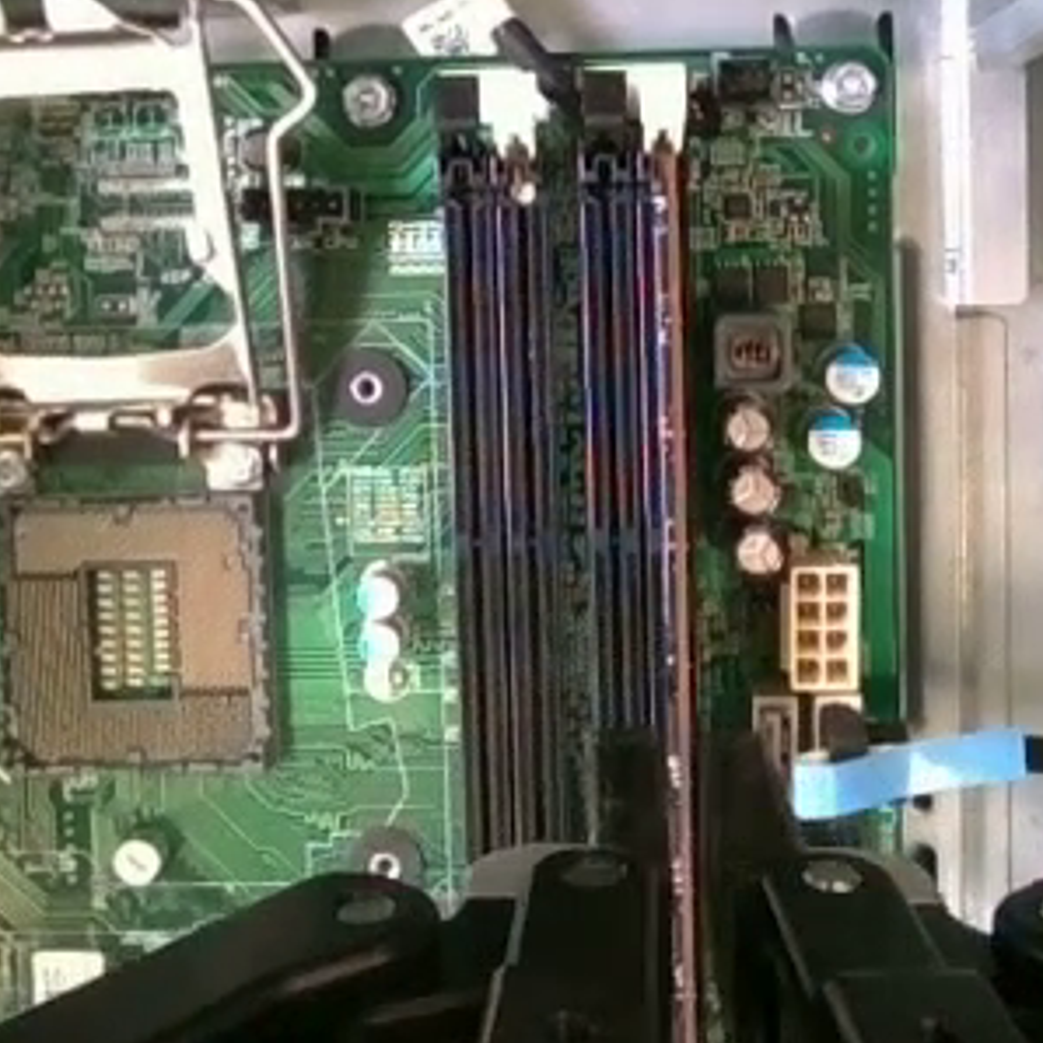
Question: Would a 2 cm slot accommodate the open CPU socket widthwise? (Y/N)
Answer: N

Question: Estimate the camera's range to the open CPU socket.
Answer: 21.3 cm

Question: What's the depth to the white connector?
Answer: 20.2 cm

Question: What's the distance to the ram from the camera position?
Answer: 19.4 cm

